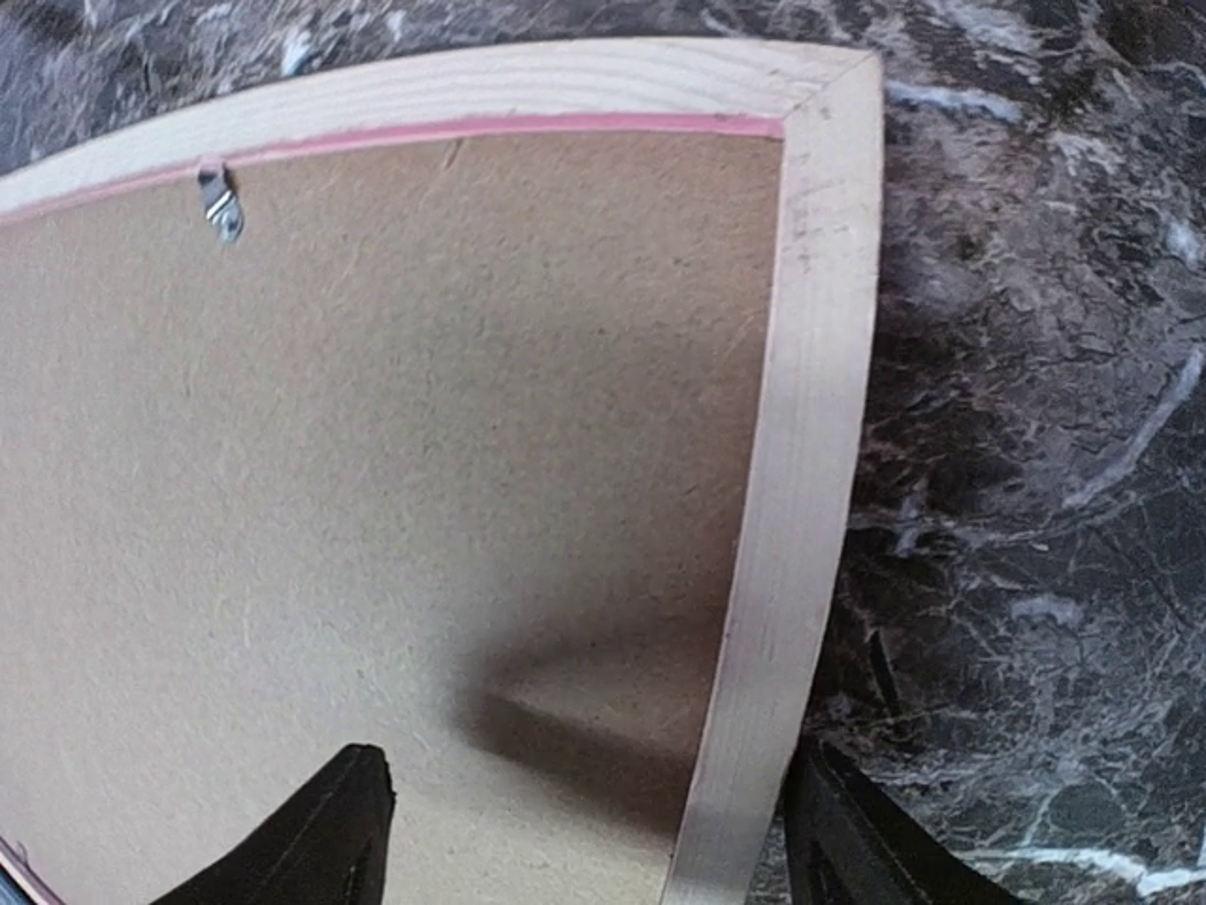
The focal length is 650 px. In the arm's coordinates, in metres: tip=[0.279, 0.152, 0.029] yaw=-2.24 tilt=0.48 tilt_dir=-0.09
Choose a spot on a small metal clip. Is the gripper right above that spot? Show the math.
Small metal clip: at (223, 212)
Going straight down, the gripper lands at: (607, 747)
Error right in the image ≈ -0.085 m
Error up in the image ≈ 0.105 m
Image right, in the arm's axes = (cos(yaw), sin(yaw)) = (cos(-2.24), sin(-2.24)) = (-0.620, -0.784)
Image up, in the arm's axes = (-sin(yaw), cos(yaw)) = (0.784, -0.620)
Move = error right × image right + error up × image up = -0.085 × (-0.620, -0.784) + 0.105 × (0.784, -0.620) = (0.135, 0.002) m
Goal = tip + move = (0.279, 0.152) + (0.135, 0.002) = (0.414, 0.154) m
Length of the move = √(0.135² + 0.002²) = 0.135 m
Lined up (within 0.02 m)? 0.135 ≥ 0.02, so no
